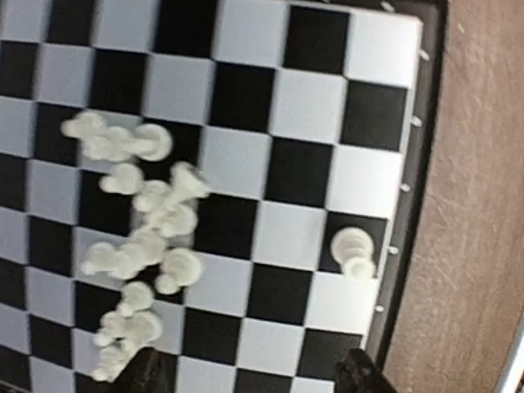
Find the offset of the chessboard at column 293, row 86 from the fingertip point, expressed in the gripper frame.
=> Right by 1 in, then up by 1 in, then forward by 6 in
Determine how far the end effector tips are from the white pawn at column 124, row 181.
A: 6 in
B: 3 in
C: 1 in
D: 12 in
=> A
